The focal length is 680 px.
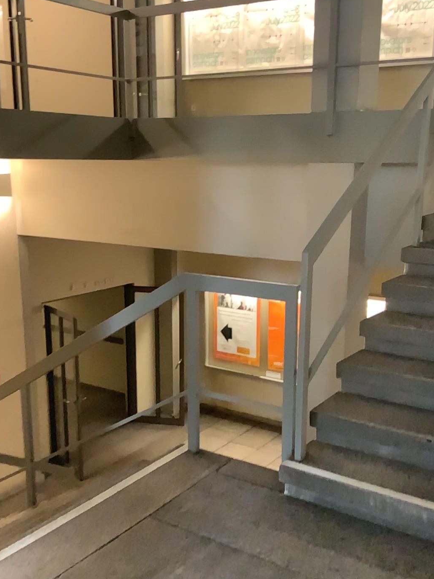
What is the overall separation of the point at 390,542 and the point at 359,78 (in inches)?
135

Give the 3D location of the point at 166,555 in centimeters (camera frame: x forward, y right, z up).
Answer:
(252, -19, -100)

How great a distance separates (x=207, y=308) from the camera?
10.9ft

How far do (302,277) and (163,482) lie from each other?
1.13 metres

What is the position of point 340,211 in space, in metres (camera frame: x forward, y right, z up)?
(3.10, 0.57, 0.36)

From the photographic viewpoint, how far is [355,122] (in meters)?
4.97

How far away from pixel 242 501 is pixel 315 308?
924mm

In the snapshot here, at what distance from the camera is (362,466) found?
289cm

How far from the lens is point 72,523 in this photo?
2739 millimetres

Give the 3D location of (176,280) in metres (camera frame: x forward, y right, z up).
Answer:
(3.38, -0.20, 0.04)

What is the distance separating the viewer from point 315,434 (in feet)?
10.2

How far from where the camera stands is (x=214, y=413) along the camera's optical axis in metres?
3.47

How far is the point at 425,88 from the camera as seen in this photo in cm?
402

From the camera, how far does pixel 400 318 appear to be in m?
3.60

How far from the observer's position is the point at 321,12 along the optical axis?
5008 millimetres

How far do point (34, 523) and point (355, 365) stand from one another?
5.58 ft

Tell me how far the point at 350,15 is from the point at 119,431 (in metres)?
3.34
